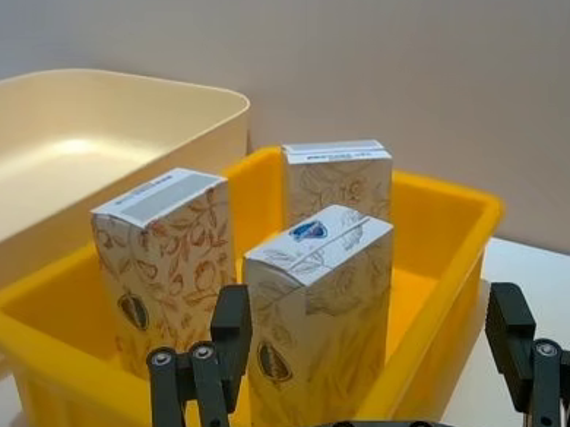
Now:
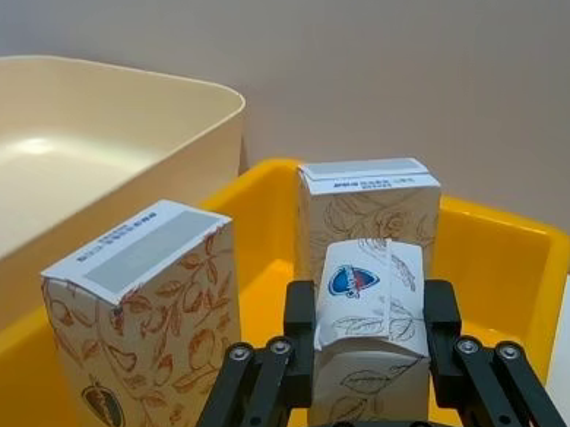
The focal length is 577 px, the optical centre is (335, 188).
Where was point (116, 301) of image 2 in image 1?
[143, 226]
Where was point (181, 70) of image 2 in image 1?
[196, 79]
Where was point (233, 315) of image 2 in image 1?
[229, 254]
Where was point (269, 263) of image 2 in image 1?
[269, 234]
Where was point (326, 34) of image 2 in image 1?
[315, 45]
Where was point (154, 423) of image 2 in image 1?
[169, 323]
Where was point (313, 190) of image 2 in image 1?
[291, 161]
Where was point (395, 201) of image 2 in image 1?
[355, 170]
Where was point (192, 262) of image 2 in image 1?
[197, 207]
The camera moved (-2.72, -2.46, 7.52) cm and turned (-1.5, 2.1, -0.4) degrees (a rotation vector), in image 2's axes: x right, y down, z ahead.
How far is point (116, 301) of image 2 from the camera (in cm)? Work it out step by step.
Match in image 1: (143, 226)
Lens distortion: small
Without the rotation = (143, 226) rotated by (1.5, -2.1, 0.4) degrees = (119, 210)
Parallax in y = 210 - 301 = -91 px
Pixels from centre = 210 - 188 = 22 px
Depth = (focal length * move down - pixels from centre * move ahead) / parallax = (577 * (-2.46) - 22 * 7.52) / (-91) = (-1419.42 - 165.44) / (-91) = -1584.86 / (-91) = 17.4 cm
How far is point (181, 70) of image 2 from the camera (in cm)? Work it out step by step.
Match in image 1: (196, 79)
Lens distortion: small
Without the rotation = (196, 79) rotated by (1.5, -2.1, 0.4) degrees = (173, 61)
Parallax in y = 61 - 70 = -9 px, too small to triangulate
Depth by eye ≈ 46.1 cm
